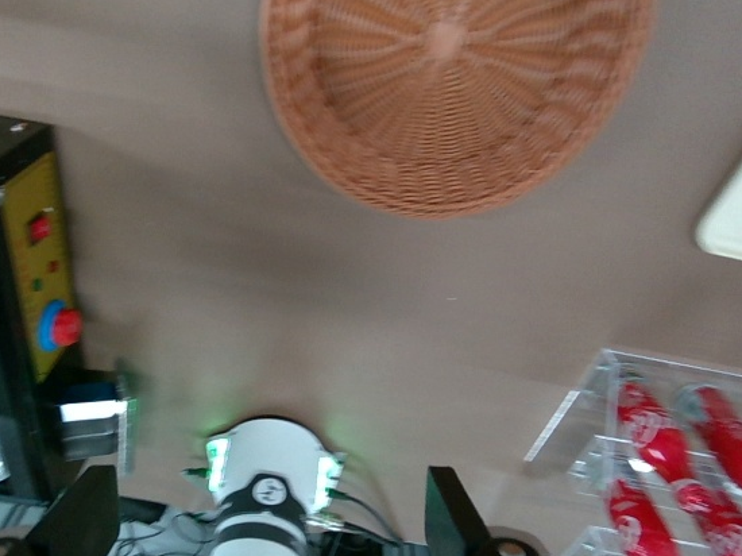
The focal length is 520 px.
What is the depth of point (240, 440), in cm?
71.0
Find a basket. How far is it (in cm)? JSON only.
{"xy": [436, 96], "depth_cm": 46.8}
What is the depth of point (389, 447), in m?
0.772
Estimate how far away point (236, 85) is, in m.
0.484
